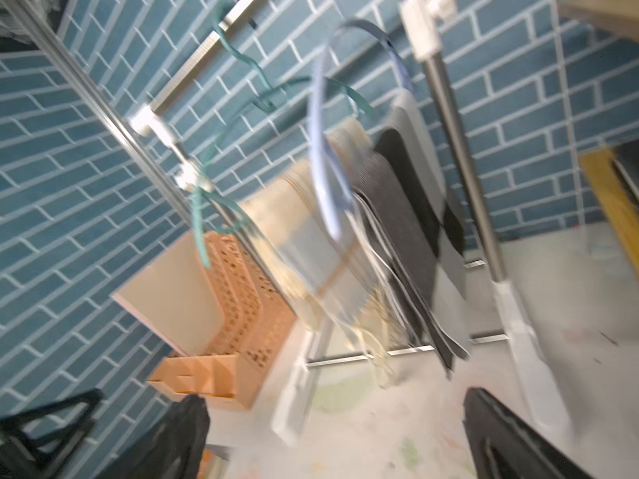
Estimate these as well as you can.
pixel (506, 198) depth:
51.6 cm
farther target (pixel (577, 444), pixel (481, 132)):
Pixel (481, 132)
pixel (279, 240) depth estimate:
30.1 cm
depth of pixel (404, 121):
35.0 cm
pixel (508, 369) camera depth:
35.2 cm
